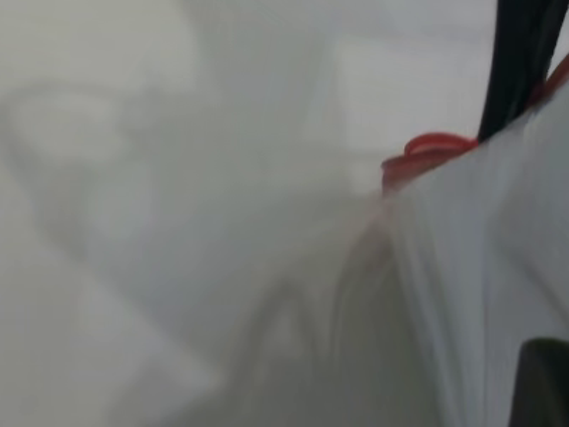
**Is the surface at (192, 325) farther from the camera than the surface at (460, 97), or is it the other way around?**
the surface at (460, 97)

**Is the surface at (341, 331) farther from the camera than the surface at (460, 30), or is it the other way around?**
the surface at (460, 30)

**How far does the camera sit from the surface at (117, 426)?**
27 cm

